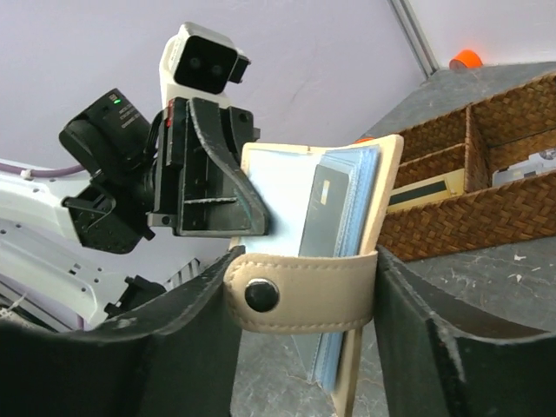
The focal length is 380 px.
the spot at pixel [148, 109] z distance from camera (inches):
29.6
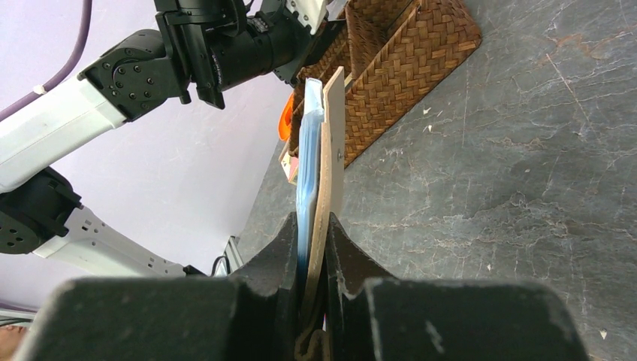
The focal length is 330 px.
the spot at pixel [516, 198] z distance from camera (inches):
9.3
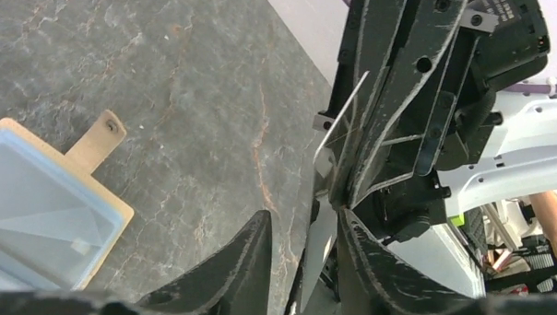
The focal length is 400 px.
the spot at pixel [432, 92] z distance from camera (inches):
8.4
